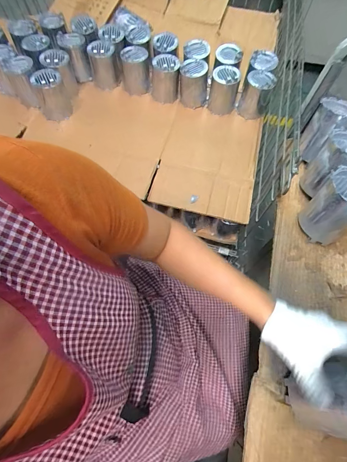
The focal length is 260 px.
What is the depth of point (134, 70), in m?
0.831
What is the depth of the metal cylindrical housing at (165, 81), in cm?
86.9
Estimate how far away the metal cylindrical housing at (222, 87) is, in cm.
83.9
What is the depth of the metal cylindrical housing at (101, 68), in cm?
88.5
